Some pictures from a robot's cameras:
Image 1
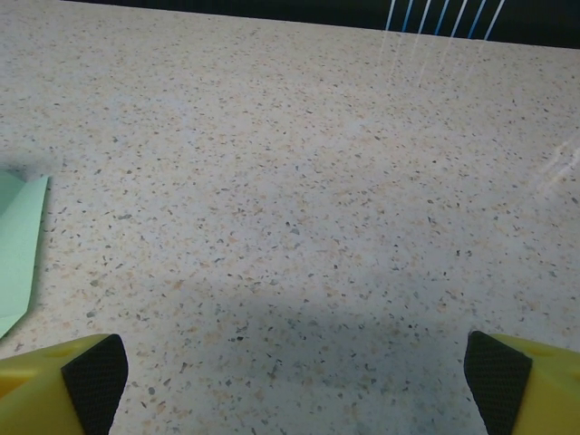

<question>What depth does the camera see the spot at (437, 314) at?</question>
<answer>I'd say 180 millimeters.</answer>
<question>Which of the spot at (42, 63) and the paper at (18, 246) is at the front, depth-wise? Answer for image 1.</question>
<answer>The paper at (18, 246), by the look of it.</answer>
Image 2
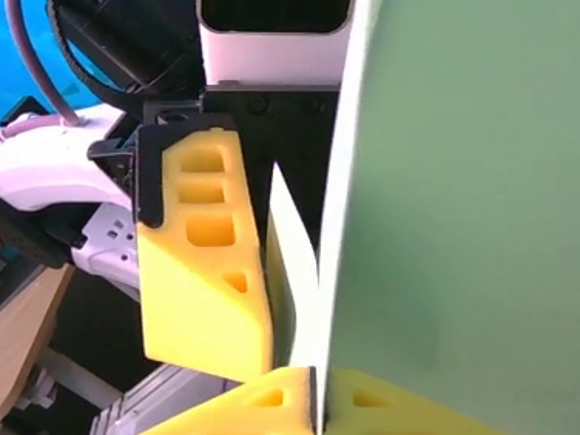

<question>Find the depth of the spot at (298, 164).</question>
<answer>The camera is 189 millimeters from the spot at (298, 164).</answer>
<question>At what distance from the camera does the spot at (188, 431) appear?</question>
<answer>It's about 73 millimeters away.</answer>
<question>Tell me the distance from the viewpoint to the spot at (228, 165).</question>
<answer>Close to 151 millimeters.</answer>
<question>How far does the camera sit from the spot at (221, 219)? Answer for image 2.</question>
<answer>Looks like 139 millimeters.</answer>
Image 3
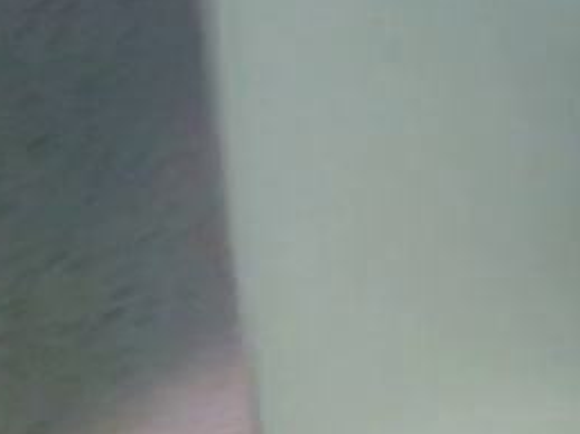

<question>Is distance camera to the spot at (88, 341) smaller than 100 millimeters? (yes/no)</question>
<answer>No.</answer>
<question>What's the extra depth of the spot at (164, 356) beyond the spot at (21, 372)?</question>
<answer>About 44 millimeters further away.</answer>
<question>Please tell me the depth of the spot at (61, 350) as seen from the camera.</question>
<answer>The spot at (61, 350) sits about 237 millimeters away.</answer>
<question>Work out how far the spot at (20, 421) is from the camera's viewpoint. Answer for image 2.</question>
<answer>Depth: 2132 millimeters.</answer>
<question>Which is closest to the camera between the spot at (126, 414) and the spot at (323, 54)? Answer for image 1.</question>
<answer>That's the spot at (126, 414).</answer>
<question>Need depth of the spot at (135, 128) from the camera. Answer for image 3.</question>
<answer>The camera is 263 millimeters from the spot at (135, 128).</answer>
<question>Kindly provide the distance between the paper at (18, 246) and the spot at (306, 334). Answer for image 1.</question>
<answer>The distance is about 166 millimeters.</answer>
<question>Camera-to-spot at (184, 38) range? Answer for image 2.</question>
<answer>The depth is 233 millimeters.</answer>
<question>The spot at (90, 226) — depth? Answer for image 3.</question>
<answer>About 247 millimeters from the camera.</answer>
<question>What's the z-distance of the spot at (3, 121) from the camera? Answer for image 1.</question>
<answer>Close to 259 millimeters.</answer>
